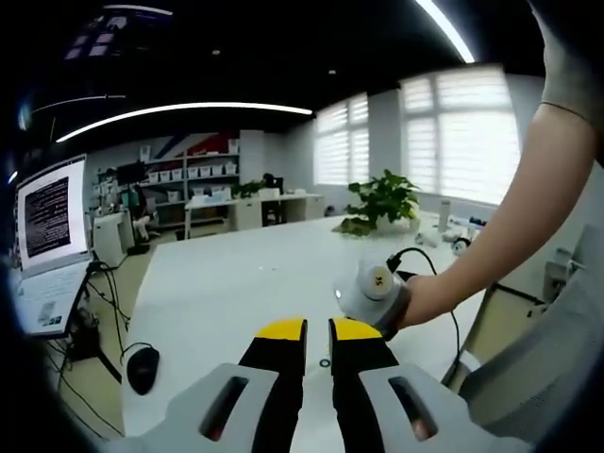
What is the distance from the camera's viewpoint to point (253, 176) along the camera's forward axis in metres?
5.437

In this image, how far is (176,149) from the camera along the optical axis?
4182 millimetres

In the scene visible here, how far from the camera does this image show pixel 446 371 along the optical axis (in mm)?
230

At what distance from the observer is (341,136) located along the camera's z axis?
383.1 centimetres

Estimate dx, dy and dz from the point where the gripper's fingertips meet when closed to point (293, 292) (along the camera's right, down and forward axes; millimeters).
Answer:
(-58, 121, 409)

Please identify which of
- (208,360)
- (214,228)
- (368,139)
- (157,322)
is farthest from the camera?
(214,228)

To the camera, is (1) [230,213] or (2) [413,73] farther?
(1) [230,213]

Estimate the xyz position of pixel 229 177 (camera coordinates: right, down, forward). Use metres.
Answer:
(-2.417, -1.473, 5.108)

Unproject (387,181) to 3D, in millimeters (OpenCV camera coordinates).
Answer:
(416, -283, 1086)

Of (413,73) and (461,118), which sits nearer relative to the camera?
(461,118)

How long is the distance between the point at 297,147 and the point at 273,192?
2.616 metres

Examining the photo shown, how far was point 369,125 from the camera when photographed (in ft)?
10.026

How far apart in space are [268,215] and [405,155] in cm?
313.7

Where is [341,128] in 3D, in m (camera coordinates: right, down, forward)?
(0.533, -2.139, 3.806)

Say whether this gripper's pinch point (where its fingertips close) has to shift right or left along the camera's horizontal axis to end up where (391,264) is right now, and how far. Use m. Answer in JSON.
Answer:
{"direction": "right", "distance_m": 0.089}

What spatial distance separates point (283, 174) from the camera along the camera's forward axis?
598.1cm

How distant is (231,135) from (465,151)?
5.625 m

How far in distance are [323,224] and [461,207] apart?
1.877m

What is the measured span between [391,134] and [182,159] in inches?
201.46

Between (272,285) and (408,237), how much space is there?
81.6cm

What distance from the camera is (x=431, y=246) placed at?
86.9 cm

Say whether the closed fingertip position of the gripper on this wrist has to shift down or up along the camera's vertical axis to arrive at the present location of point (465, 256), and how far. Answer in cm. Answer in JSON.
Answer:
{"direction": "up", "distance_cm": 2.0}

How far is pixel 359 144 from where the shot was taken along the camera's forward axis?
11.335 ft

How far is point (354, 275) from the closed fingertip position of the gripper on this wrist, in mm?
101

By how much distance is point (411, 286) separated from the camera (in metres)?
0.221

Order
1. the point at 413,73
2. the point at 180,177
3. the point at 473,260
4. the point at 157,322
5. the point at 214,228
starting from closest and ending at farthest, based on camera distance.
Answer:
the point at 473,260
the point at 157,322
the point at 413,73
the point at 214,228
the point at 180,177

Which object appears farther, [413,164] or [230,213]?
[230,213]
